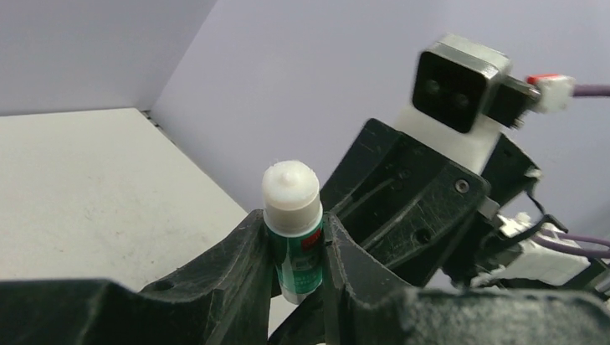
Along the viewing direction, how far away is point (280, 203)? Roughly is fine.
4 inches
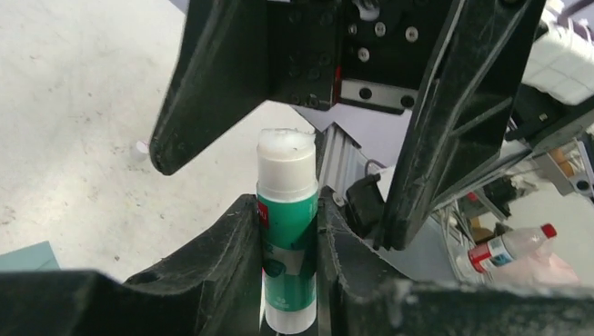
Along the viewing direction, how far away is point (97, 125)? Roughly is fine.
19 inches
